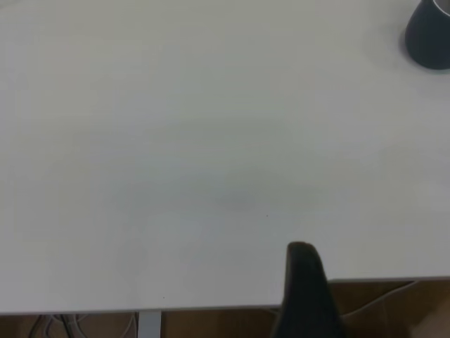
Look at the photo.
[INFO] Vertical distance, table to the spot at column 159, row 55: 0.0 centimetres.
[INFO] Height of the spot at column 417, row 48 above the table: 2.2 centimetres.
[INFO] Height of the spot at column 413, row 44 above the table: 2.2 centimetres.
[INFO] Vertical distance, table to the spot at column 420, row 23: 5.9 centimetres.
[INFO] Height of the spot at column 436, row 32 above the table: 6.6 centimetres.
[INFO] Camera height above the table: 46.6 centimetres.
